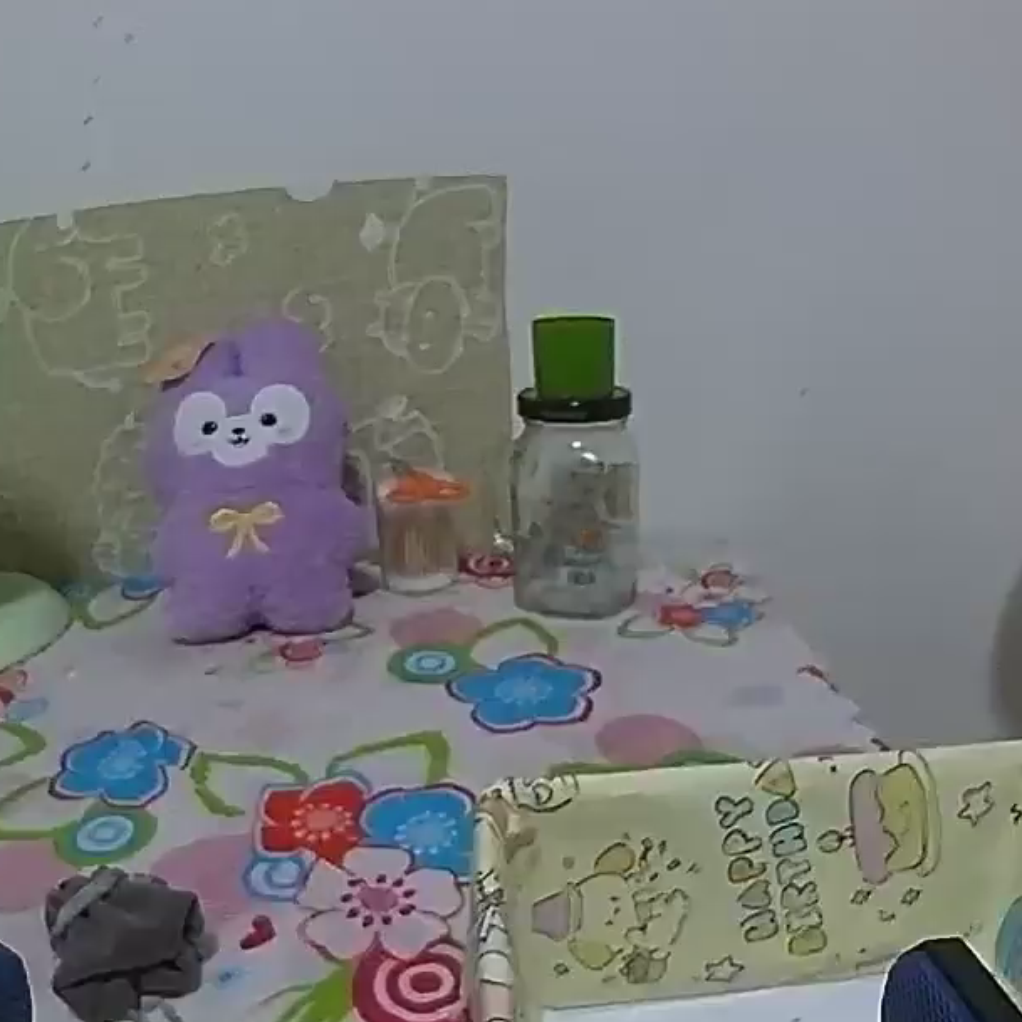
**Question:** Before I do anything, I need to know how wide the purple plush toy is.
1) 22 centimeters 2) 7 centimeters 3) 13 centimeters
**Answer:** 3)

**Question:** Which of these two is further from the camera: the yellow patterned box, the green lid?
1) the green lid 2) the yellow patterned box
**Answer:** 1)

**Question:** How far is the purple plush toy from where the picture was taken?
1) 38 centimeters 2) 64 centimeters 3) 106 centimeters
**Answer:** 2)

